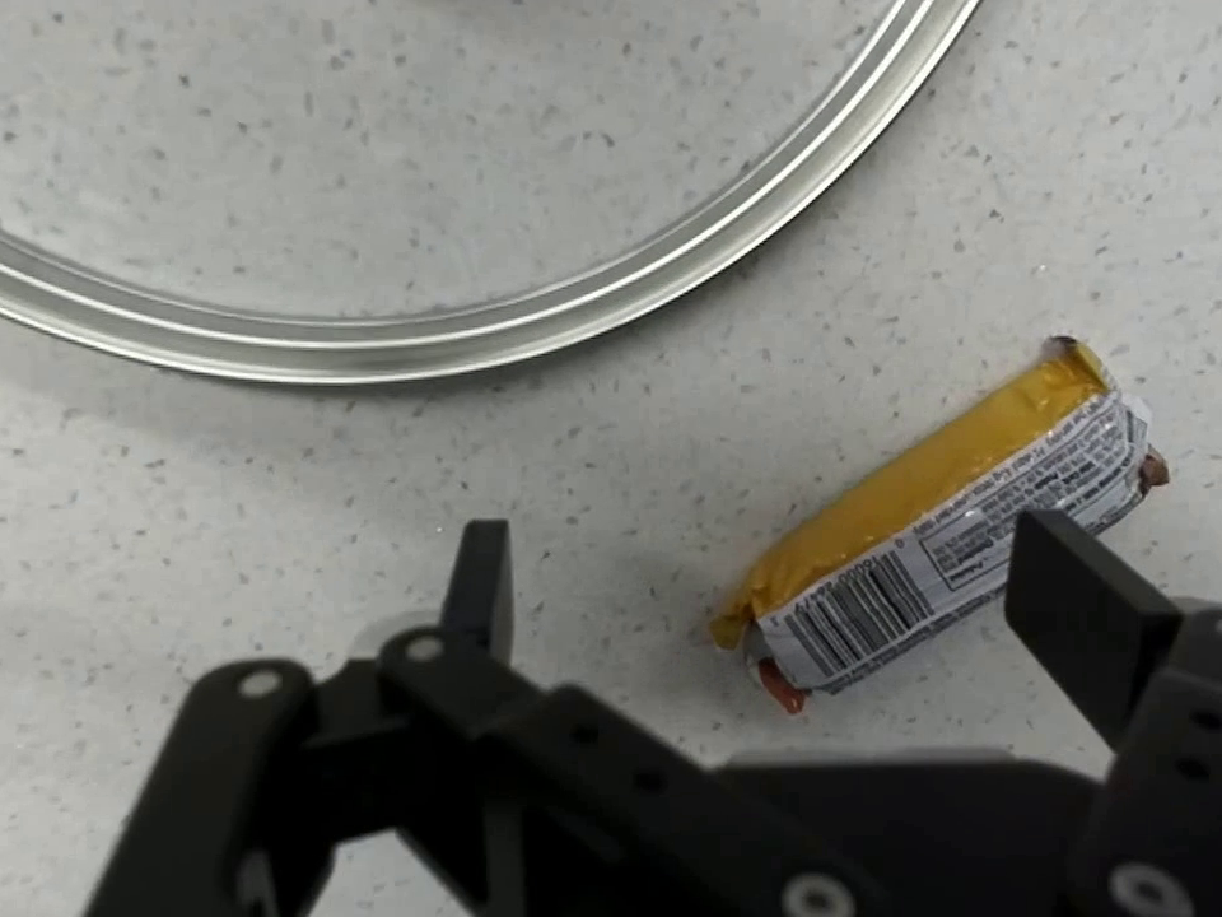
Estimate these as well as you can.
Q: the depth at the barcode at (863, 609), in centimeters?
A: Somewhere near 23.7cm.
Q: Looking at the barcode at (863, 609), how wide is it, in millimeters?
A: It measures about 32mm.
